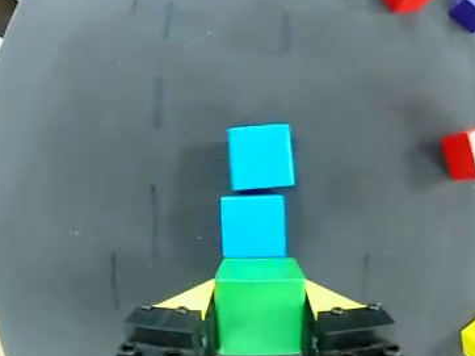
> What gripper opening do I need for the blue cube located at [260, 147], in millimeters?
29 millimeters.
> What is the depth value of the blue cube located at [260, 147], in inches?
5.1 inches.
